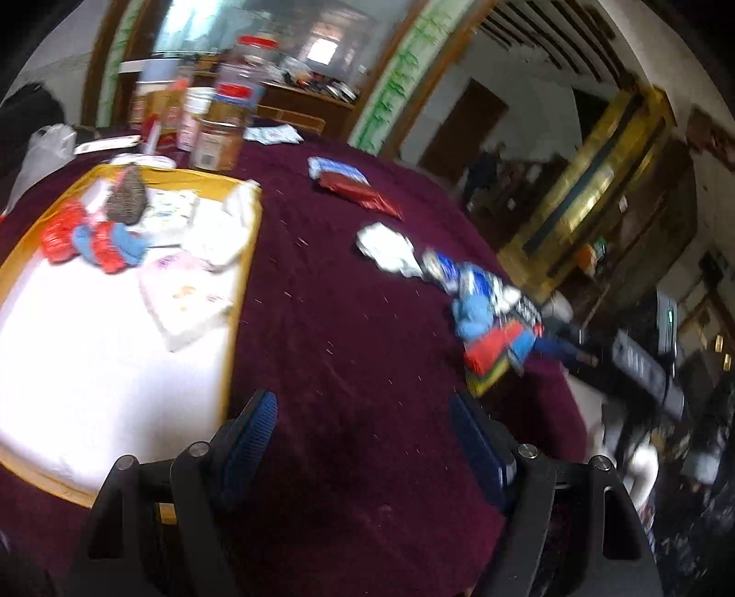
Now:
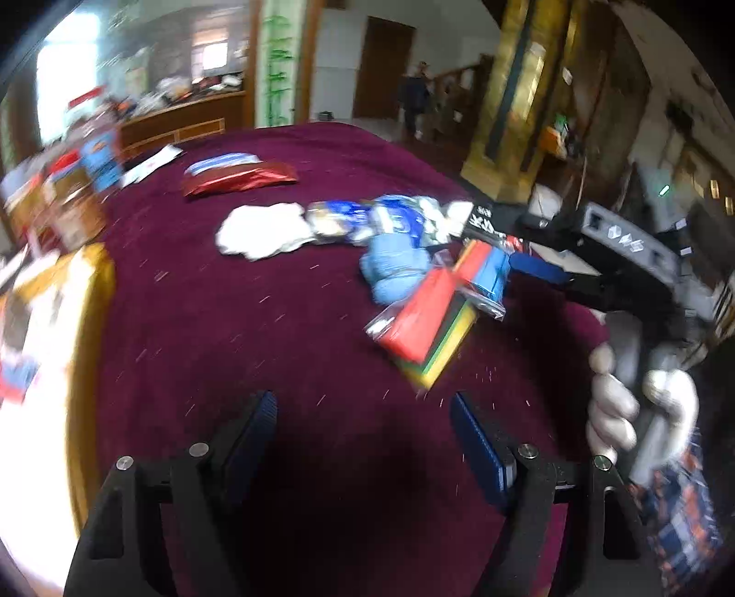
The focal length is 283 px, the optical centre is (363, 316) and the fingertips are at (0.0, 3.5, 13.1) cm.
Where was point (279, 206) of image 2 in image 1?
[401, 238]
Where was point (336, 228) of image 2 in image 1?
[439, 274]
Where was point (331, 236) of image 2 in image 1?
[434, 278]
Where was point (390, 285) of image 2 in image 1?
[469, 327]
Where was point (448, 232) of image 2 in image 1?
[500, 307]
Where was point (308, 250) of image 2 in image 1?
[415, 282]
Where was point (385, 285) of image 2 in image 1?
[467, 326]
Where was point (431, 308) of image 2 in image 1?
[493, 350]
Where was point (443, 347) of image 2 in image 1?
[491, 376]
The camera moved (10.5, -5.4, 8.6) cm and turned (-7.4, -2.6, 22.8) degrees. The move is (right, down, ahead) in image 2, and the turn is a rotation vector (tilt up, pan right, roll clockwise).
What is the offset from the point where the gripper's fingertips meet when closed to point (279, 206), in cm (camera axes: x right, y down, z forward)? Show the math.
Match in image 1: (401, 238)
Lens distortion: too large to triangulate
Depth ≈ 27.7 cm
Right of the camera ≈ -8.9 cm
Down from the camera ≈ -11.8 cm
Offset = (right, down, depth) − fingertips = (-8.9, -11.8, 27.7) − (0.0, 3.5, 13.1) = (-8.9, -15.3, 14.6) cm
If I closed now, would that point be between the fingertips? no
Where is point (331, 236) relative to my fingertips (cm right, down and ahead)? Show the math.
Match in image 1: (434, 278)
Lens distortion: small
Without the rotation = (434, 278) rotated by (7.4, 2.6, -22.8) degrees = (421, 212)
Disparity in x = 421 − 331 = 90 px
Pixels from centre = 421 − 363 = 58 px
Depth = (focal length × move right − pixels from centre × move ahead) ÷ disparity = (283 × 10.5 − 58 × 8.6) ÷ 90 = (2971.5 − 498.8) ÷ 90 = 2472.7 ÷ 90 = 27.5 cm
Right of the camera ≈ -3.1 cm
Down from the camera ≈ -8.0 cm
Offset = (right, down, depth) − fingertips = (-3.1, -8.0, 27.5) − (0.0, 3.5, 13.1) = (-3.1, -11.5, 14.4) cm
If I closed now, would that point be between the fingertips? no
